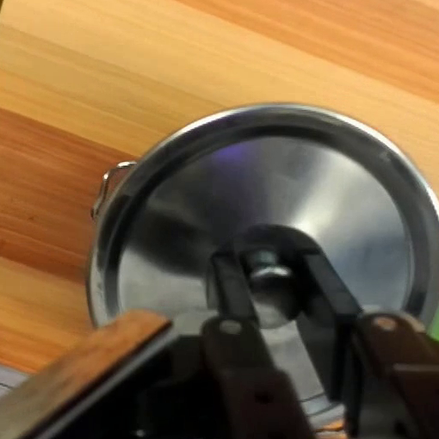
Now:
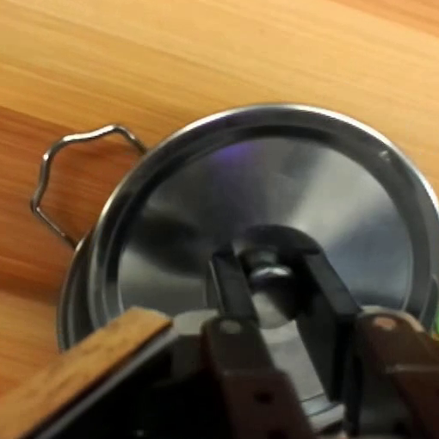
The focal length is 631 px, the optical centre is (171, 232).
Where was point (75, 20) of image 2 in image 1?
[129, 68]
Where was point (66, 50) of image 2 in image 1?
[121, 91]
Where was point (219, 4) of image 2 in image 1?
[242, 61]
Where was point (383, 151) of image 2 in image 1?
moved
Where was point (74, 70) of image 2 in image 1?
[126, 106]
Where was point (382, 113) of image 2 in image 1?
hidden
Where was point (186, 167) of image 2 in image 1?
moved
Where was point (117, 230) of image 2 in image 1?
moved
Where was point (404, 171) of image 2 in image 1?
moved
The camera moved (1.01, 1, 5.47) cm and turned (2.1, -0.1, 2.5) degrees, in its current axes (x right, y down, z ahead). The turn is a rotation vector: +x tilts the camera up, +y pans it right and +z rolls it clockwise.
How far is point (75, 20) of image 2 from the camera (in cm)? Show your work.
Same point in image 1: (129, 68)
Lens distortion: small
Corrected for the turn = (129, 68) rotated by (-2.1, 0.1, -2.5) degrees = (124, 94)
Parallax in y = 94 - 20 = 74 px
Pixels from centre = 94 - 232 = -138 px
Depth = (focal length * move down - pixels from centre * move ahead) / parallax = (631 * 1 - (-138) * 5.47) / 74 = (631 - (-754.86)) / 74 = 1385.86 / 74 = 18.7 cm
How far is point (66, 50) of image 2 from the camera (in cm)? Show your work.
Same point in image 1: (121, 91)
Lens distortion: small
Corrected for the turn = (121, 91) rotated by (-2.1, 0.1, -2.5) degrees = (117, 117)
Parallax in y = 117 - 50 = 67 px
Pixels from centre = 117 - 232 = -115 px
Depth = (focal length * move down - pixels from centre * move ahead) / parallax = (631 * 1 - (-115) * 5.47) / 67 = (631 - (-629.05)) / 67 = 1260.05 / 67 = 18.8 cm
